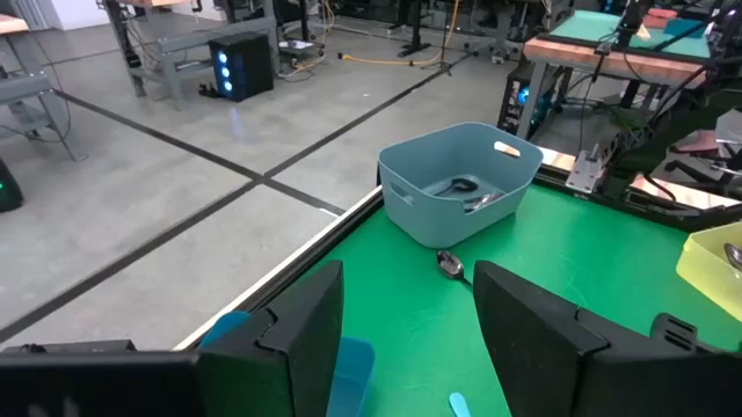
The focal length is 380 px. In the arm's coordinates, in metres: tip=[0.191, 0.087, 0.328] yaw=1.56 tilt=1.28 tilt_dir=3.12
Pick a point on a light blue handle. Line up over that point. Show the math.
Light blue handle: pixel (457, 399)
Going straight down, the gripper lands: below the picture
Offset right in the picture ≈ 0.096 m
Offset up in the picture ≈ 0.136 m
Picture right, in the arm's axes = (cos(yaw), sin(yaw)) = (cos(1.56), sin(1.56)) = (0.011, 1.000)
Picture up, in the arm's axes = (-sin(yaw), cos(yaw)) = (-1.000, 0.011)
Move = offset right × picture right + offset up × picture up = 0.096 × (0.011, 1.000) + 0.136 × (-1.000, 0.011) = (-0.135, 0.097) m
New position = tip + move = (0.191, 0.087) + (-0.135, 0.097) = (0.056, 0.184) m
Length of the move = √((-0.135)² + 0.097²) = 0.166 m
Lined up already (within 0.02 m)? 0.166 ≥ 0.02, so no
